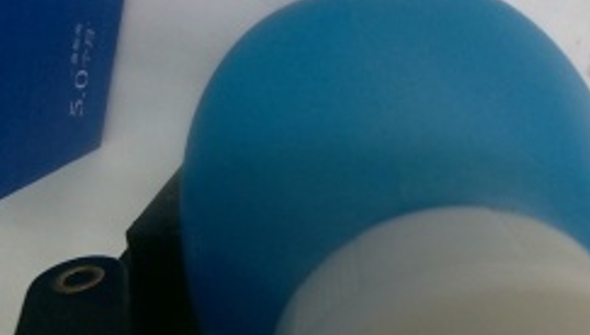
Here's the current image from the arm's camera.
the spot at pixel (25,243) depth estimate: 9 inches
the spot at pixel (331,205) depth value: 3 inches
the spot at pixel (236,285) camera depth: 3 inches
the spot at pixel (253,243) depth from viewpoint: 3 inches
